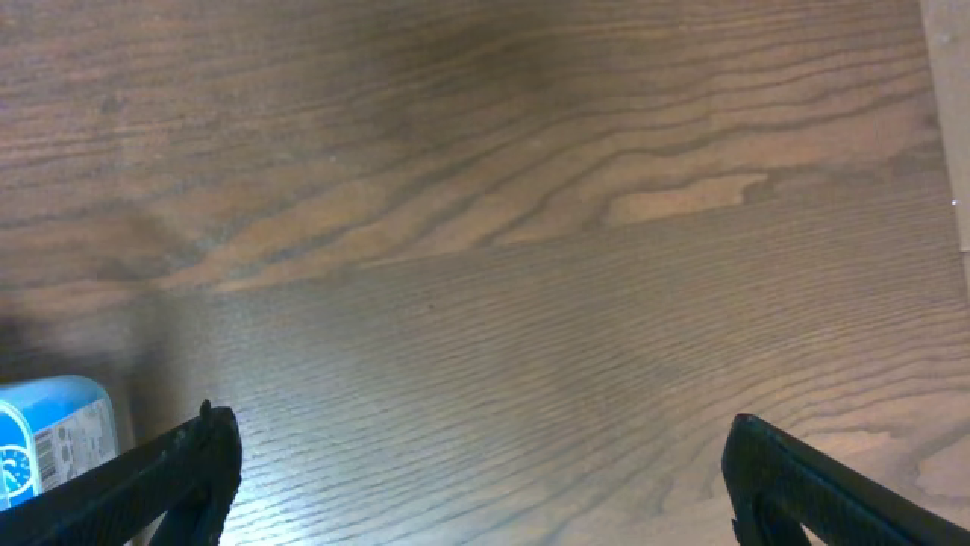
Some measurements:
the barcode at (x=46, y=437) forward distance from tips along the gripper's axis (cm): 7.7
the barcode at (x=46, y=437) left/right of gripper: left
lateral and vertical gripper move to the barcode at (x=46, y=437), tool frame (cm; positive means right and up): (-17.5, -7.1)
